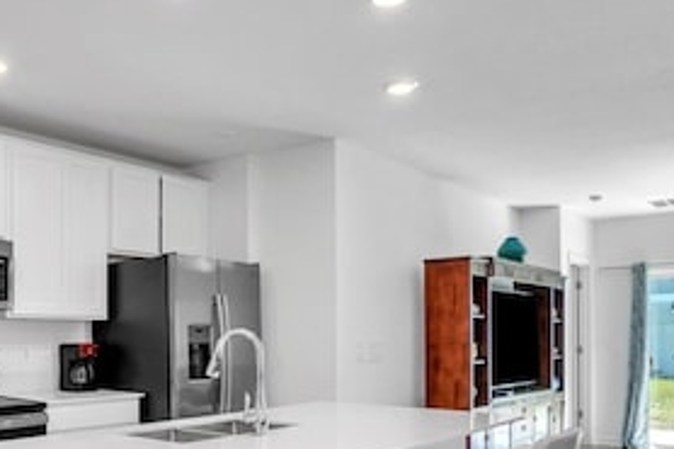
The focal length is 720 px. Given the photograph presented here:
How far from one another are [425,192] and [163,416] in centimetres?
310

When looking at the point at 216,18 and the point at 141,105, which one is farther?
the point at 141,105

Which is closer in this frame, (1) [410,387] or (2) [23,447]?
(2) [23,447]

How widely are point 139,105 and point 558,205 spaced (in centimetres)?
519

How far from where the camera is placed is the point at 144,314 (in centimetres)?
447

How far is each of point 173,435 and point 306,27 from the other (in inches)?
71.5

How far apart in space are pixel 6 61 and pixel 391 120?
2342 millimetres

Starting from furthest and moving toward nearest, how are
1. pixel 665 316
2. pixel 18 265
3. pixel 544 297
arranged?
pixel 665 316
pixel 544 297
pixel 18 265

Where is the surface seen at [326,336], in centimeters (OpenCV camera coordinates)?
(-9, 77, 495)

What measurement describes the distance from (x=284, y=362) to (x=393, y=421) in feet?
6.75

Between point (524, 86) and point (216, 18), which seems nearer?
point (216, 18)

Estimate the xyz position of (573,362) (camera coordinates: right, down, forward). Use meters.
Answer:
(2.57, 1.61, 8.68)

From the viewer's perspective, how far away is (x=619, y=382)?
28.6 ft

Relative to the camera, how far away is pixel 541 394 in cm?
710

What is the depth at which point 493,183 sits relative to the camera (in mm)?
6900

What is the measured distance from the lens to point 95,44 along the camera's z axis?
326 cm

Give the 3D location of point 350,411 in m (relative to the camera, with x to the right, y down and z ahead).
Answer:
(0.06, 0.91, 3.46)

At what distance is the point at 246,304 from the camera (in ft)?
16.4

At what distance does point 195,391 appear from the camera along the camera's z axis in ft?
14.5

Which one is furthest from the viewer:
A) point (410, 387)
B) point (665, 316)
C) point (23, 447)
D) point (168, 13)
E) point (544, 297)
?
point (665, 316)

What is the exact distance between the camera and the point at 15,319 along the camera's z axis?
167 inches

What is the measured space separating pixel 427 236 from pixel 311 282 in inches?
63.3

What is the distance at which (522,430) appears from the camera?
6.52 m
